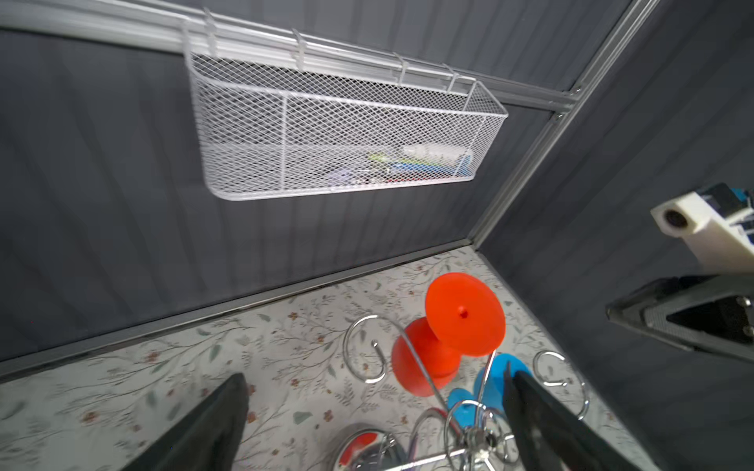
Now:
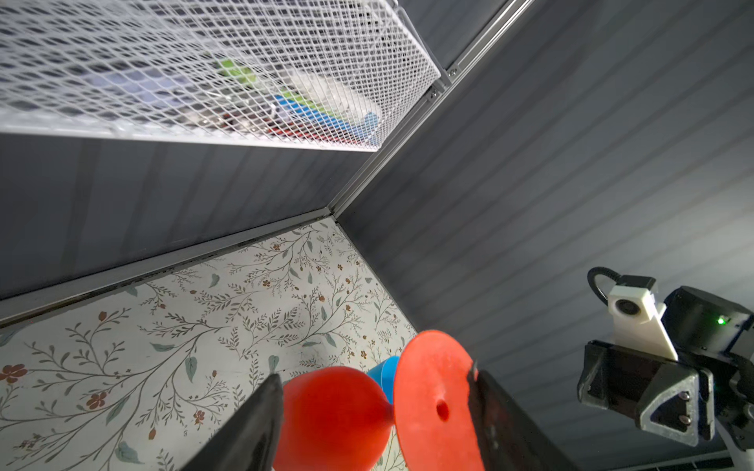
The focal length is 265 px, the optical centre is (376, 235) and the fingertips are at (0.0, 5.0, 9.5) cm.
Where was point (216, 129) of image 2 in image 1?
[361, 184]
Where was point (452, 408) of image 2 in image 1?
[468, 317]
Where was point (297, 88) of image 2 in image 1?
[408, 154]
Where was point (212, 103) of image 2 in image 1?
[360, 174]
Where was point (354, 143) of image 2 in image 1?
[445, 177]
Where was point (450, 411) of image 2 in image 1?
[469, 315]
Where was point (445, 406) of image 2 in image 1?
[466, 313]
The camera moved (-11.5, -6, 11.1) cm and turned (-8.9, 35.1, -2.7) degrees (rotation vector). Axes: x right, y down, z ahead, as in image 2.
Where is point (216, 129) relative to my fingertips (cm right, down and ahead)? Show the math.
Match in image 1: (361, 184)
Lens distortion: small
Corrected for the turn = (361, 184) rotated by (8.9, -35.1, 2.7) degrees = (164, 112)
Shift in x = 164 − 216 = -52 px
Pixels from centre = 164 − 376 = -212 px
Depth = (focal length × move right − pixels from centre × move ahead) / shift = (265 × (-11.5) − (-212) × 11.1) / (-52) = (-3047.5 − (-2353.2)) / (-52) = -694.3 / (-52) = 13.4 cm
Right of the camera ≈ -8.1 cm
Down from the camera ≈ -5.1 cm
Offset = (right, down, depth) − fingertips = (-8.1, -5.1, 13.4) − (0.0, 5.0, 9.5) = (-8.1, -10.1, 3.9) cm
Between the fingers? no
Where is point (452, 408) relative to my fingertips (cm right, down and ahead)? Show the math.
Match in image 1: (468, 317)
Lens distortion: small
Corrected for the turn = (468, 317) rotated by (8.9, -35.1, 2.7) degrees = (297, 272)
Shift in x = 297 − 452 = -155 px
Pixels from centre = 297 − 376 = -79 px
Depth = (focal length × move right − pixels from centre × move ahead) / shift = (265 × (-11.5) − (-79) × 11.1) / (-155) = (-3047.5 − (-876.9)) / (-155) = -2170.6 / (-155) = 14.0 cm
Right of the camera ≈ 4.0 cm
Down from the camera ≈ 8.6 cm
Offset = (right, down, depth) − fingertips = (4.0, 8.6, 14.0) − (0.0, 5.0, 9.5) = (4.0, 3.6, 4.5) cm
Between the fingers? no
